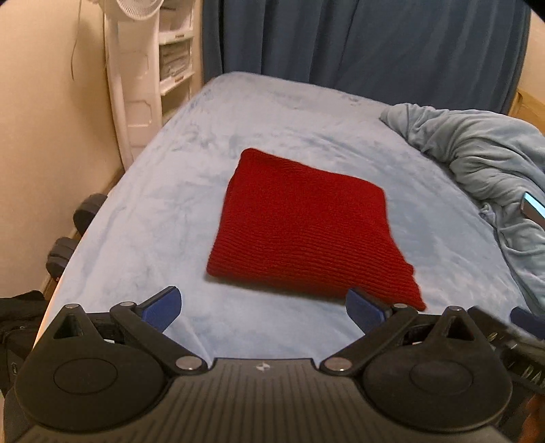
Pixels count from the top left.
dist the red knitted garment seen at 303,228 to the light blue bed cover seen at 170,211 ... 24 cm
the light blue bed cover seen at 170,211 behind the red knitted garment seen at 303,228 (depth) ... 9 cm
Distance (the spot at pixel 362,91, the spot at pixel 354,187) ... 115 cm
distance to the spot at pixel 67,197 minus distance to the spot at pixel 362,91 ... -48 cm
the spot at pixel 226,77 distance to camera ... 113 cm
